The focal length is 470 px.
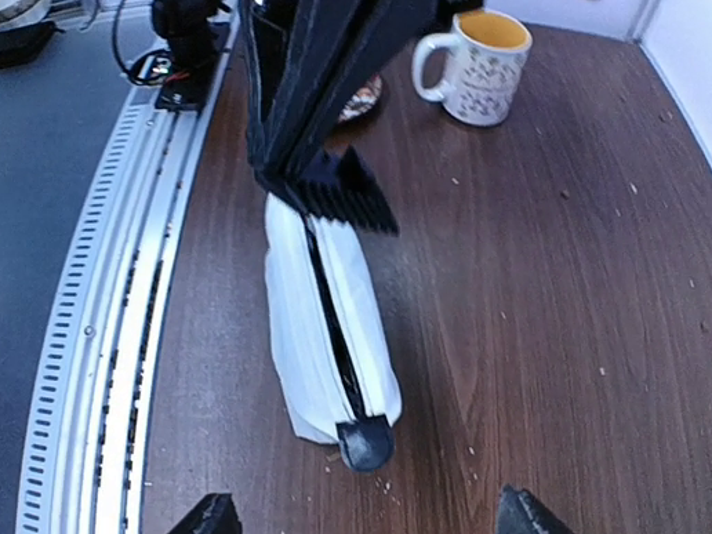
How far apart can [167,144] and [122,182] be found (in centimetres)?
7.4

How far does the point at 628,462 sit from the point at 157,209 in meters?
0.53

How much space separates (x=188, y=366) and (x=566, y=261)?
15.14 inches

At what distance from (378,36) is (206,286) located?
0.34 meters

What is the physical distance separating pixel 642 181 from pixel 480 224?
0.25 meters

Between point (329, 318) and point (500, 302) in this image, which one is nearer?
point (329, 318)

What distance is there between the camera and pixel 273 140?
0.15 m

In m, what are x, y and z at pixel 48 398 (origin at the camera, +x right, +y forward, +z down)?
(-0.288, 0.363, 0.123)

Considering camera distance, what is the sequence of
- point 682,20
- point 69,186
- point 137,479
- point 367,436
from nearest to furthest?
1. point 367,436
2. point 137,479
3. point 69,186
4. point 682,20

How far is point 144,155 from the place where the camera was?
50.5 cm

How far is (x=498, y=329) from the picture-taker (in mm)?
416

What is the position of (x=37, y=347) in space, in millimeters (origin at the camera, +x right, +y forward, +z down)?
(-315, 386, 79)

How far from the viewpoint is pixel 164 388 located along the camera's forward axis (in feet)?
1.24

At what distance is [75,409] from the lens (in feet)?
1.18

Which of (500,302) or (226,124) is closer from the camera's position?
(500,302)

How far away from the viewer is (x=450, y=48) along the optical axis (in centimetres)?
47.6

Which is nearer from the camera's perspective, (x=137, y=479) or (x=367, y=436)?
(x=367, y=436)

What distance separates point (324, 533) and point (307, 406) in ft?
0.42

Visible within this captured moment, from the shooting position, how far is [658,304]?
17.05 inches

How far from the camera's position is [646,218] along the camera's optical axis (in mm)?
488

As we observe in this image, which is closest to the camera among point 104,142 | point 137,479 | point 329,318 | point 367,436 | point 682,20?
point 367,436

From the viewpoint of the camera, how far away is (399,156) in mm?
514

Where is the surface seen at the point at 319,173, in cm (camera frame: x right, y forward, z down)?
(-1.3, 17.0, -3.4)
